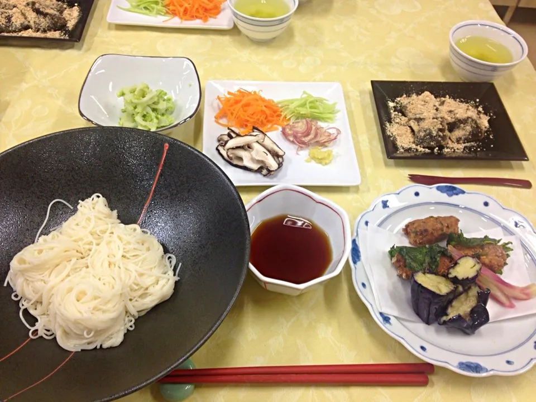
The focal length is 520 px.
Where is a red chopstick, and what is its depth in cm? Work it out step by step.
Position in the image: (304, 378)
Opposite edges: (158, 381), (426, 378)
Span in pixels = √((426 − 158)² + (381 − 378)²) = 268 px
True span ≈ 21.2 cm
Depth = focal length × true span ÷ span in pixels = 520 × 21.2 ÷ 268 = 41.1 cm
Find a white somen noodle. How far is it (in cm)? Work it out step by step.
Position in the image: (90, 277)
Opposite edges: (19, 302), (170, 254)
Span in pixels = √((170 − 19)² + (302 − 254)²) = 158 px
True span ≈ 12.4 cm
Depth = focal length × true span ÷ span in pixels = 520 × 12.4 ÷ 158 = 40.8 cm
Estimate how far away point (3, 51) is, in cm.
62.3
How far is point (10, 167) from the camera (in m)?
0.427
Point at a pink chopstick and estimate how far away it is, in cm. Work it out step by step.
Position in the image: (306, 374)
Opposite edges: (158, 381), (433, 372)
Span in pixels = √((433 − 158)² + (381 − 372)²) = 275 px
True span ≈ 21.8 cm
Depth = focal length × true span ÷ span in pixels = 520 × 21.8 ÷ 275 = 41.2 cm
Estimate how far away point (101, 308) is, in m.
0.390
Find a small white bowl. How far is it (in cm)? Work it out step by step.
Position in the image: (136, 74)
Opposite edges: (80, 91), (199, 82)
Span in pixels = √((199 − 80)² + (91 − 82)²) = 119 px
True span ≈ 13.0 cm
Depth = focal length × true span ÷ span in pixels = 520 × 13.0 ÷ 119 = 56.8 cm
